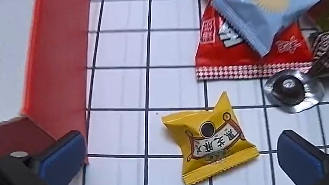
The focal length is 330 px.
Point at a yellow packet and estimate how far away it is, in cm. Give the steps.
Location: (209, 144)
Edges: (198, 110), (223, 172)
Apparent span = √((223 - 198)² + (172 - 110)²) = 67 px
Real span ≈ 4.7 cm
Distance = focal length × real span / apparent span = 330 × 4.7 / 67 = 23.1 cm
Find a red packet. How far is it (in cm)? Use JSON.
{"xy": [229, 53], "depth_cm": 26.3}
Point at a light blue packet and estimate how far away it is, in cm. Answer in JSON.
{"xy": [266, 4], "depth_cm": 25.0}
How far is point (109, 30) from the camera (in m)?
0.293
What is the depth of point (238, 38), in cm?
26.0
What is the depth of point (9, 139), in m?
0.157
